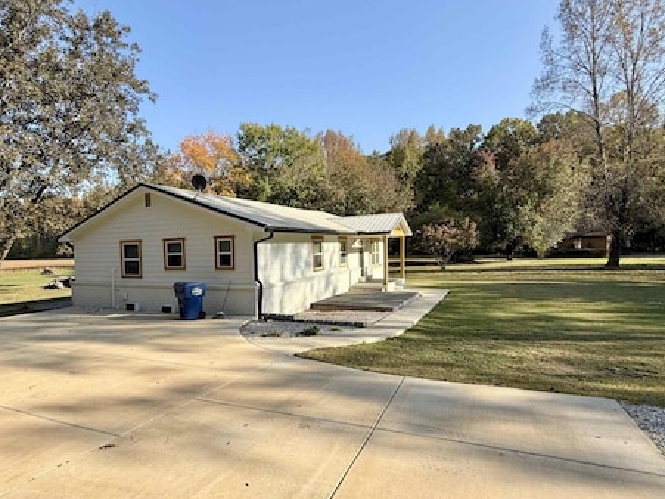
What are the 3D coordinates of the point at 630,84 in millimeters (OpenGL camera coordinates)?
(17355, 9572, -26703)

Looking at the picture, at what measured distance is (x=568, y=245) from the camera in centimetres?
5161

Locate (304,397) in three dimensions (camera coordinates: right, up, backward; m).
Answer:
(-0.35, -1.79, -5.05)

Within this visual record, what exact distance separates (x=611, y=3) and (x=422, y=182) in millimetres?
20554

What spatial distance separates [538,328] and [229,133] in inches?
1291

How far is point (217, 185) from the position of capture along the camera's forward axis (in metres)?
35.3

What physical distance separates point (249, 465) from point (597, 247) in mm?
58319

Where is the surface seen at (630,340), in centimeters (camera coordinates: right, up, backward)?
(575, -178, -864)

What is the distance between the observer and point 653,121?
90.5 feet

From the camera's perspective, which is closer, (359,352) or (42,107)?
(359,352)

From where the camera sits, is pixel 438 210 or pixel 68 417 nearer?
pixel 68 417

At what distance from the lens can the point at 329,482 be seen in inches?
125

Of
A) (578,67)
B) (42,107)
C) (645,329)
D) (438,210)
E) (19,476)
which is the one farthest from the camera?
(438,210)

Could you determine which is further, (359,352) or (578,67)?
(578,67)

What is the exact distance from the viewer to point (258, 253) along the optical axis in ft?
37.0

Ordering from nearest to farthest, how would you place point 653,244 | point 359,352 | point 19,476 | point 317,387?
point 19,476 → point 317,387 → point 359,352 → point 653,244

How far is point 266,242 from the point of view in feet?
37.8

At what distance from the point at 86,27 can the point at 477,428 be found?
2271cm

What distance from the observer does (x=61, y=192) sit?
18300 mm

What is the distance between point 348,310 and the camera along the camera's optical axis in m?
12.9

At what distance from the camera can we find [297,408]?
4.70m

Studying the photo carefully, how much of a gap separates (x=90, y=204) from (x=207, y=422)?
735 inches

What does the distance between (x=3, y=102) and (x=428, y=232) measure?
24.1 meters
